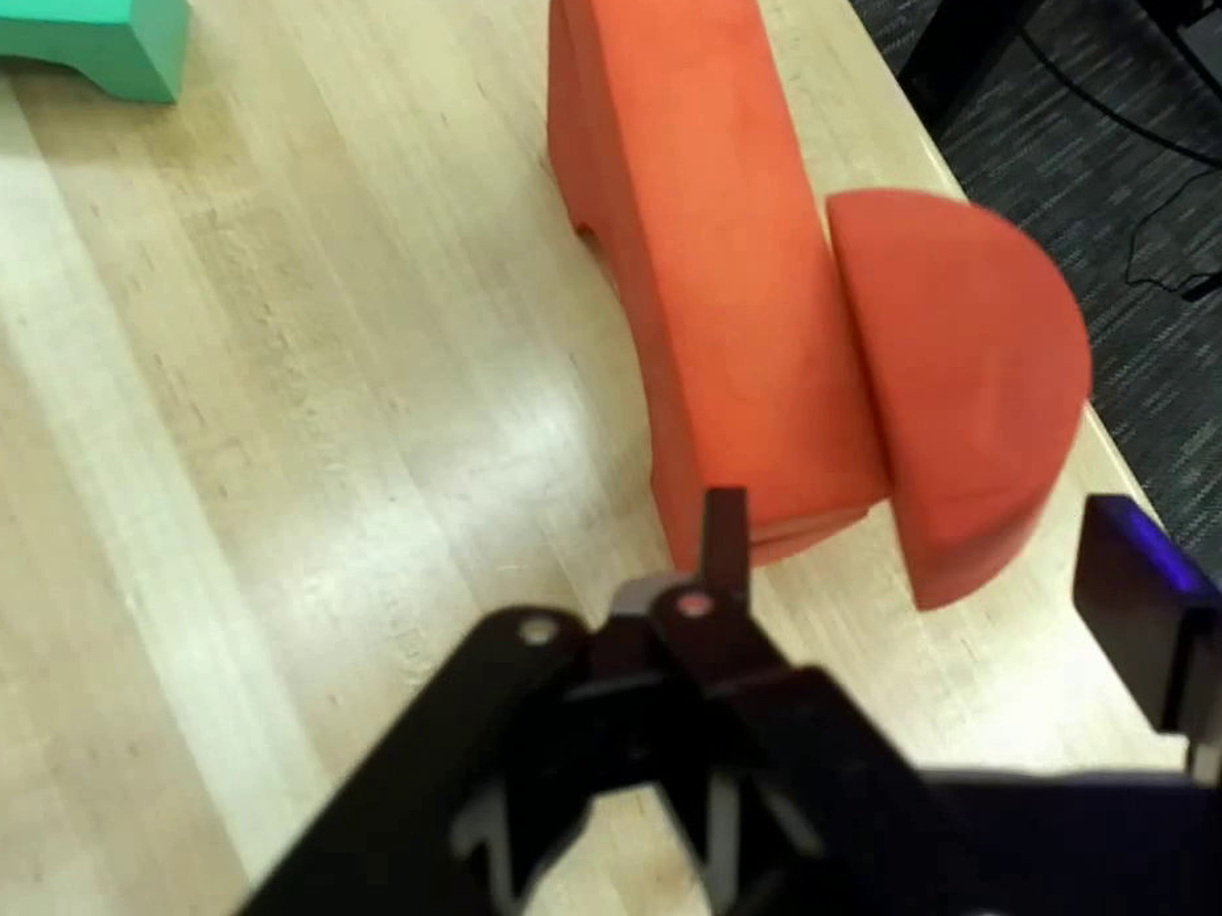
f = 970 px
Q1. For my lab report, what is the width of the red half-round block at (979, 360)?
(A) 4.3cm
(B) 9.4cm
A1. A

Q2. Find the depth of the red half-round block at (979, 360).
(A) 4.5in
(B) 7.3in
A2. B

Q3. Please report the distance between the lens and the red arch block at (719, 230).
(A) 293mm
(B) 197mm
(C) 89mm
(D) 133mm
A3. B

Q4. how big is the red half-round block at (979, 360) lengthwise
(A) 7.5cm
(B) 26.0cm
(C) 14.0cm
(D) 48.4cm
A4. A

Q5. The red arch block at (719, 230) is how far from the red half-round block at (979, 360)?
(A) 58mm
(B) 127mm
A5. A

